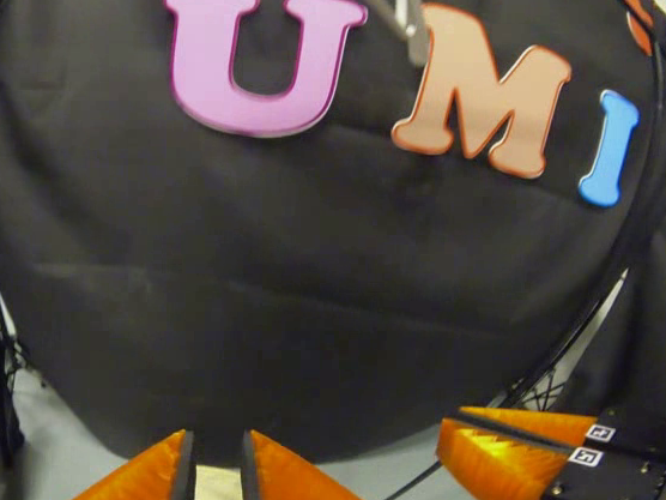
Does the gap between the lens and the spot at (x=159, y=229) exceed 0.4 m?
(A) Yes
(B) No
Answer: A
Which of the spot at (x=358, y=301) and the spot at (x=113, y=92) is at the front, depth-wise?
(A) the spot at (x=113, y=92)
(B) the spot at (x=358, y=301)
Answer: A
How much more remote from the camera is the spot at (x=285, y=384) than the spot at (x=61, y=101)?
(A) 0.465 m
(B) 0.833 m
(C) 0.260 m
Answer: C
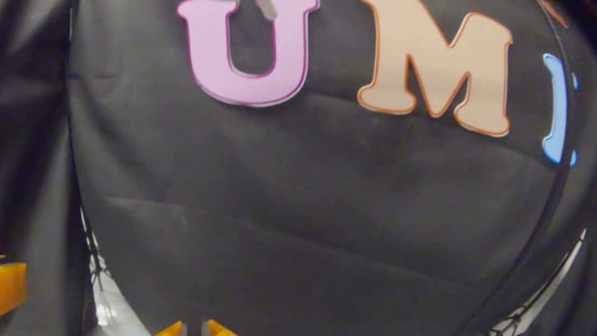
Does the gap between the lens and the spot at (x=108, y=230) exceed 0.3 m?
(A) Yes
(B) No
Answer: A
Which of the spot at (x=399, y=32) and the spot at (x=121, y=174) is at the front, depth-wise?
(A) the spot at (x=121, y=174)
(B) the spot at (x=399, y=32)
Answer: B
